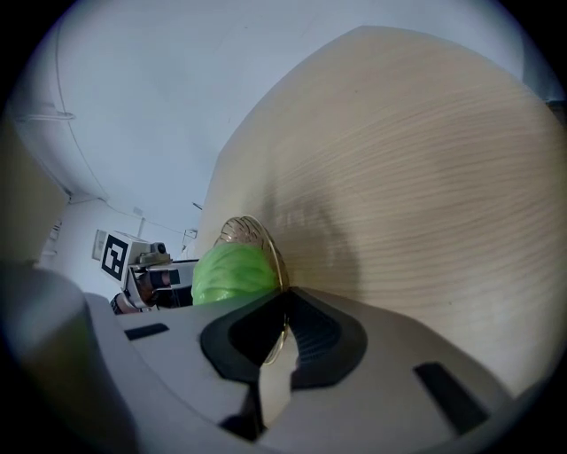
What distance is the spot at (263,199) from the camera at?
0.222 m
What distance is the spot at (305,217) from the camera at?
0.150 m
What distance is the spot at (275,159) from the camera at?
0.229 m
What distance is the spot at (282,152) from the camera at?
0.220 m
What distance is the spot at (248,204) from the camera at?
0.257 m
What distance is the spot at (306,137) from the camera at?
0.184 m
